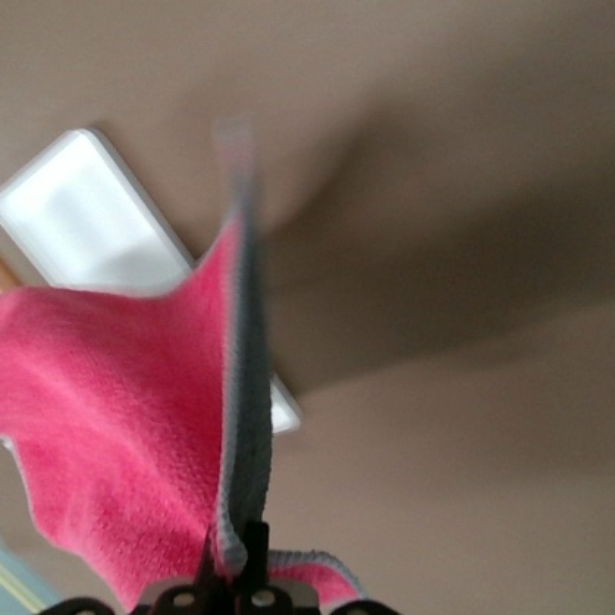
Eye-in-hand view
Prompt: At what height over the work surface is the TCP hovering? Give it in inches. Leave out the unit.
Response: 7.9

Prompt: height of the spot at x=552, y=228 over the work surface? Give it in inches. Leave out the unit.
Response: 0.0

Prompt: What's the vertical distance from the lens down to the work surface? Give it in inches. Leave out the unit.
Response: 11.4

